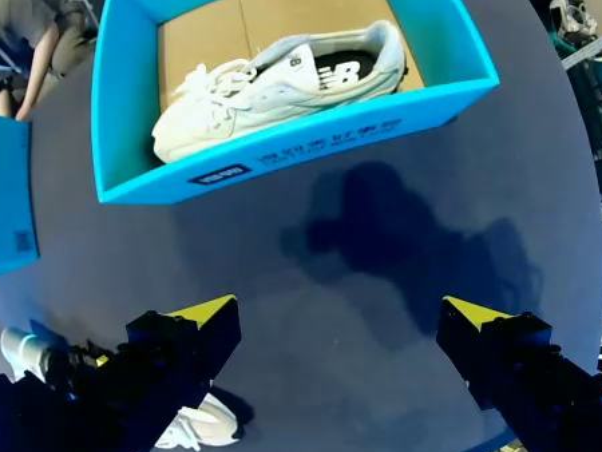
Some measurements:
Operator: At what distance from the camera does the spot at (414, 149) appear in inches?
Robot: 12.4 inches
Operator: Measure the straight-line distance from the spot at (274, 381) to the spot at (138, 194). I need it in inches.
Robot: 11.7 inches
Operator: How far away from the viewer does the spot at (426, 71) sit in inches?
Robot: 11.2 inches
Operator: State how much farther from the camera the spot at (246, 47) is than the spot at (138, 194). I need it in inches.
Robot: 3.4 inches
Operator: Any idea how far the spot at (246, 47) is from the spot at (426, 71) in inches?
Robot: 9.4 inches
